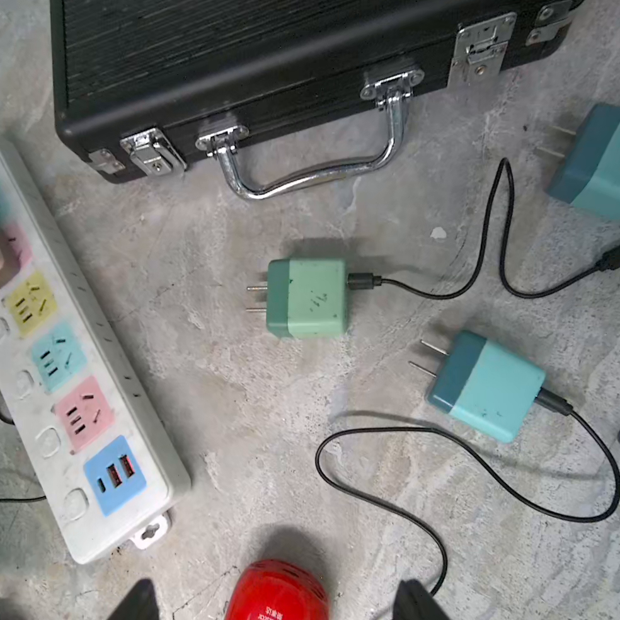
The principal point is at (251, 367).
From the gripper camera's point of view, where exactly is the red shaver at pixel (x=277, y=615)? Please answer with x, y, z in meters using the axes x right, y down, z forward.
Answer: (0.005, 0.124, 0.224)
Estimate the teal cube-shaped charger adapter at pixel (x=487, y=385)'s position minus the fingertip point, component-wise along the camera axes x right, y down, z forward, in meters.
Answer: (0.111, -0.040, 0.122)
With x right, y down, z forward as the camera axes, give the position of the power strip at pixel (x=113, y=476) relative to the gripper's fingertips in meters.
Answer: (-0.095, 0.014, 0.164)
